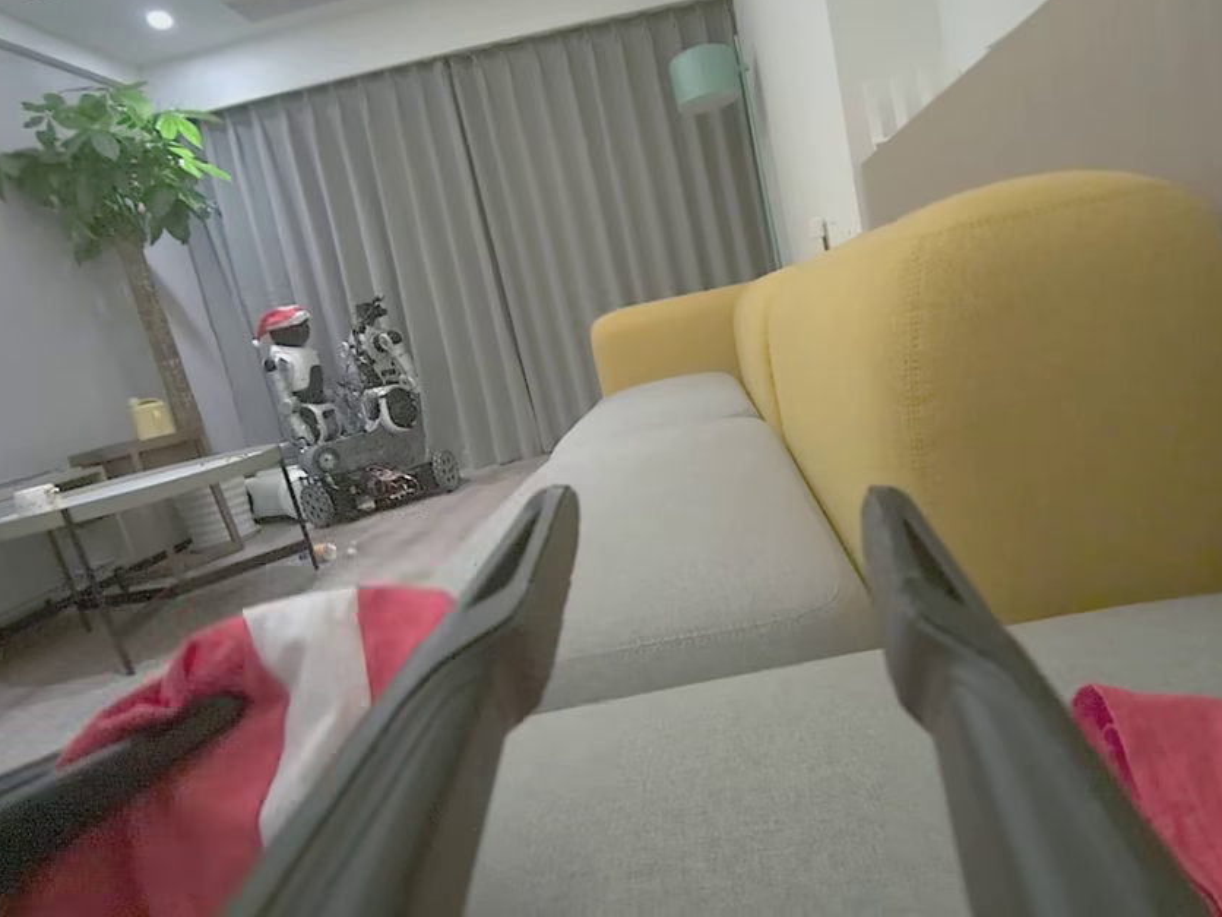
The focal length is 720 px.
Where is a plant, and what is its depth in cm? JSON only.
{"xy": [108, 168], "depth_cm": 278.7}
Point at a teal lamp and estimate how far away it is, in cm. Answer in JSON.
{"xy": [706, 70], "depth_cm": 316.2}
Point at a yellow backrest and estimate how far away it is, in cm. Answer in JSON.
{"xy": [999, 359], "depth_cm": 56.5}
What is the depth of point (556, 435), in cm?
389.1
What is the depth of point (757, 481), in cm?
107.9
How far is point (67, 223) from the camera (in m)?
2.821
